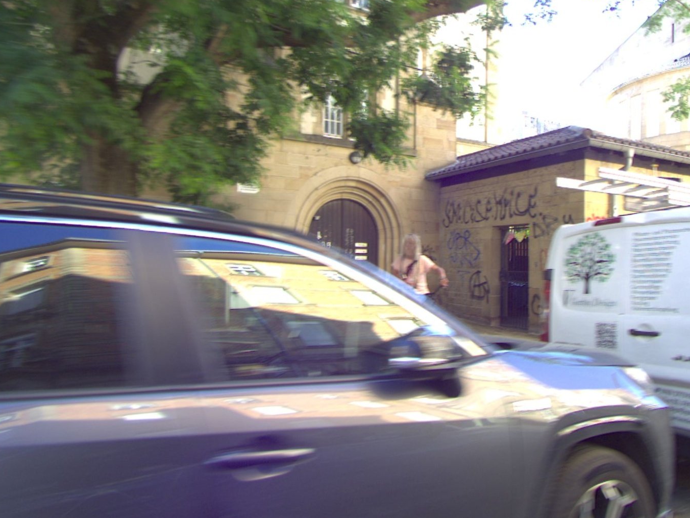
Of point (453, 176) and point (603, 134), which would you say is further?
point (453, 176)

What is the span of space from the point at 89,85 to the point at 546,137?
23.4 feet

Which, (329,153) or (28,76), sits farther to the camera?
(329,153)

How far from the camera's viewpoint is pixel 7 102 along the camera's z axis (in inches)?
122

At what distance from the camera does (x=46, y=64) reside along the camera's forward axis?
10.8ft

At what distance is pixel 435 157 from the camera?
1236 centimetres

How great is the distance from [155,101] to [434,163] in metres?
7.29

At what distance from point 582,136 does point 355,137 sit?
385 cm

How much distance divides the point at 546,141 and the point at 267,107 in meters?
5.82

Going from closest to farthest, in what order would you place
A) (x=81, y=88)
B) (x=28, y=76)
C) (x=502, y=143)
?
(x=28, y=76), (x=81, y=88), (x=502, y=143)

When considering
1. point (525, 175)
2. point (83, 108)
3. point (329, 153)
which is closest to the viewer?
point (83, 108)

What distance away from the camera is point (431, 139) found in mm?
12341

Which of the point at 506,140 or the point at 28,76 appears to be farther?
the point at 506,140

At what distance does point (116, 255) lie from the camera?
1402 mm

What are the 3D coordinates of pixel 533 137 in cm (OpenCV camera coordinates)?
(353, -218, 908)

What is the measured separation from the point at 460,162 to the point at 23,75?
903cm

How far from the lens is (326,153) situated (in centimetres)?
1117

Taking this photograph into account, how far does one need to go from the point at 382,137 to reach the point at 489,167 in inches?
186

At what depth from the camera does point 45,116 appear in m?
3.92

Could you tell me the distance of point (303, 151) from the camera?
10958 millimetres

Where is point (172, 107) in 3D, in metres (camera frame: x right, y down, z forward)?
(-2.24, -1.92, 6.85)

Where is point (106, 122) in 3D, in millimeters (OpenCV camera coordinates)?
(-2033, -1137, 4569)

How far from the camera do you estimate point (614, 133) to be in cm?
832
